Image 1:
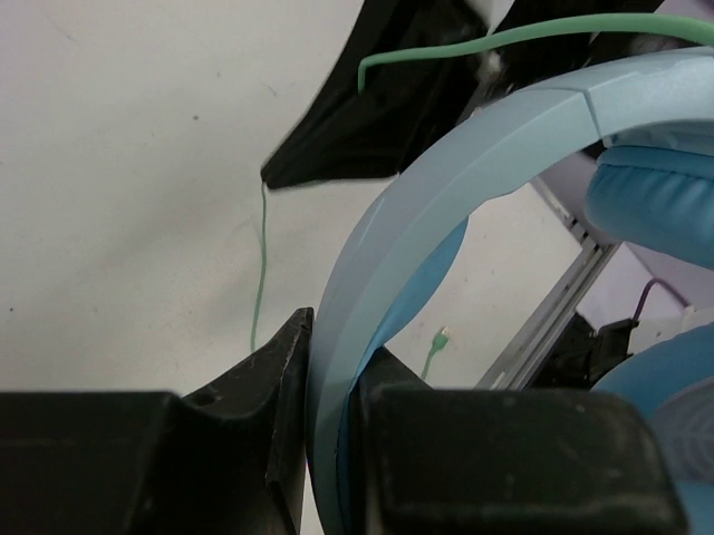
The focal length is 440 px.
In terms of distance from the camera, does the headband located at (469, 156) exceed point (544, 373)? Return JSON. {"answer": false}
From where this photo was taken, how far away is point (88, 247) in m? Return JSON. {"answer_m": 0.441}
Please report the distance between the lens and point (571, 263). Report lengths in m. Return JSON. {"answer_m": 0.704}
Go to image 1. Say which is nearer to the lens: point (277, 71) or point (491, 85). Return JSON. {"answer": "point (491, 85)"}
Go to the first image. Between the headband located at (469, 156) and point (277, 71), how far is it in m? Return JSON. {"answer_m": 0.580}
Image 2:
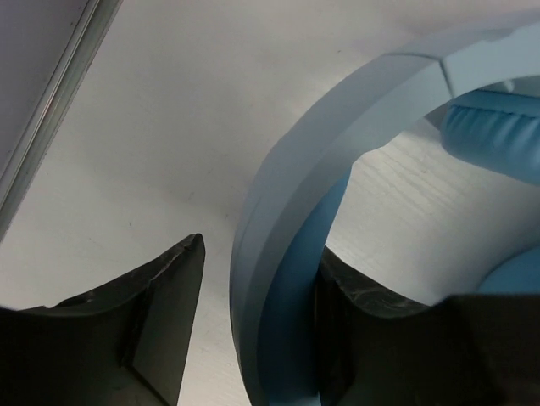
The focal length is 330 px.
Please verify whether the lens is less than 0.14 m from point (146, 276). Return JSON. {"answer": true}
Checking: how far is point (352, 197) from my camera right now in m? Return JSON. {"answer_m": 0.170}
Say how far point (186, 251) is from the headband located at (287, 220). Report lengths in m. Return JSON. {"answer_m": 0.052}
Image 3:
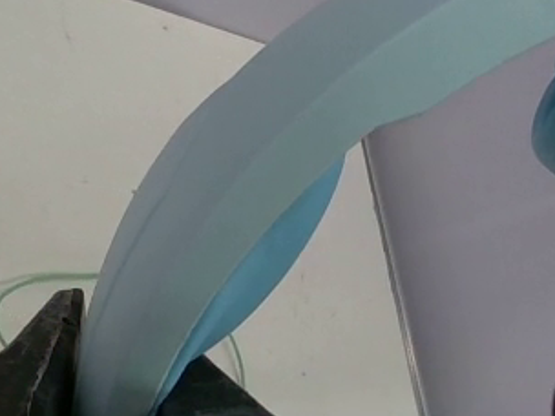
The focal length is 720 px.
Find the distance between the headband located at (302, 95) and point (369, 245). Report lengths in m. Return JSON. {"answer_m": 0.854}
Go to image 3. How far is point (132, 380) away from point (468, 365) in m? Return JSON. {"answer_m": 0.899}
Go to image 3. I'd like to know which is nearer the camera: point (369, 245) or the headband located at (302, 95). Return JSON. {"answer": "headband located at (302, 95)"}
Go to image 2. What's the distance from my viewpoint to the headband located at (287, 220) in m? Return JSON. {"answer_m": 0.084}
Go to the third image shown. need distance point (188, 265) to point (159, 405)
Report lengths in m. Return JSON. {"answer_m": 0.018}
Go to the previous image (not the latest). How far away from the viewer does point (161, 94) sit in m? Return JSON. {"answer_m": 0.155}
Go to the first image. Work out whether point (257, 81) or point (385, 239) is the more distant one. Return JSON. {"answer": "point (257, 81)"}
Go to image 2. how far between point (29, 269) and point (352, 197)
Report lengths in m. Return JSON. {"answer_m": 0.183}
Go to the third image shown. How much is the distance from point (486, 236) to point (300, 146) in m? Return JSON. {"answer_m": 0.889}
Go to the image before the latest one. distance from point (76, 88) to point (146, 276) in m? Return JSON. {"answer_m": 0.112}
